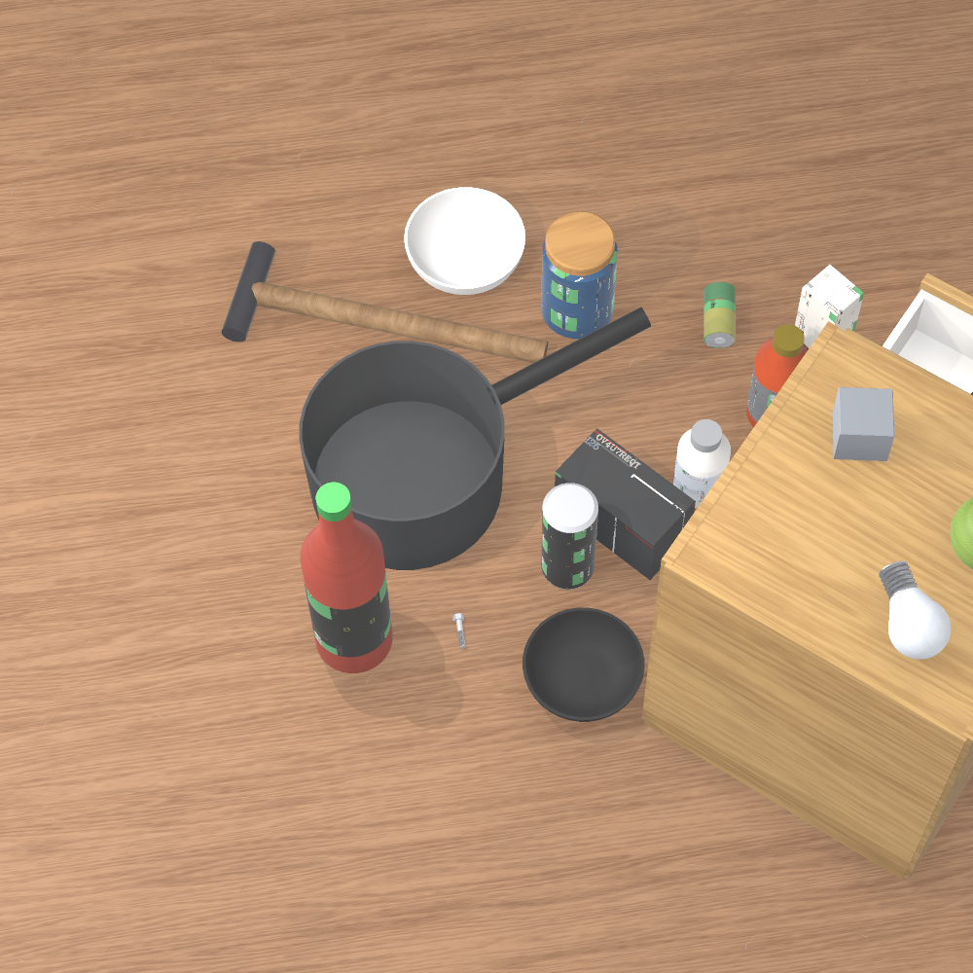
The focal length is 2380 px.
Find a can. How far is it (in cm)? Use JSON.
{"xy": [569, 535], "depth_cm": 224.8}
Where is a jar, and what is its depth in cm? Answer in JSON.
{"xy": [578, 274], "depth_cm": 238.1}
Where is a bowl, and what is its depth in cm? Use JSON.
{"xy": [583, 665], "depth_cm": 231.7}
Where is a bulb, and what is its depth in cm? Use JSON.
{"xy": [913, 615], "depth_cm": 190.4}
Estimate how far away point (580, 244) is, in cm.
238.4
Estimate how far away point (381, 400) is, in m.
2.45
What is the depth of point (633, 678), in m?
2.29
